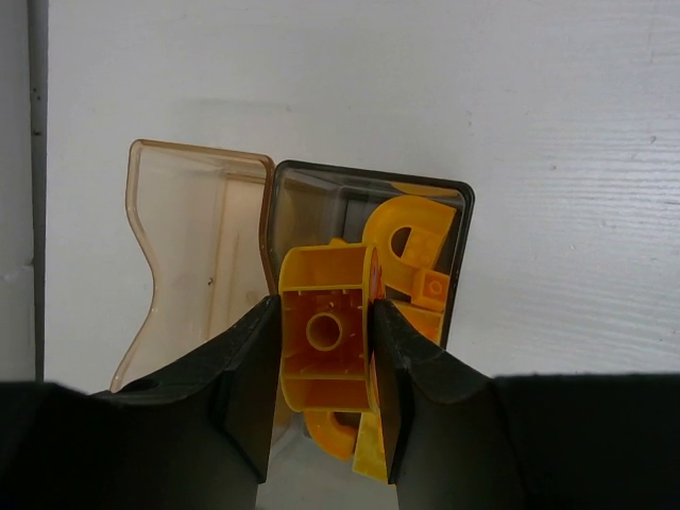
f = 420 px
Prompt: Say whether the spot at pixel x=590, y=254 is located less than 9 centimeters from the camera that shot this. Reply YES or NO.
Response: NO

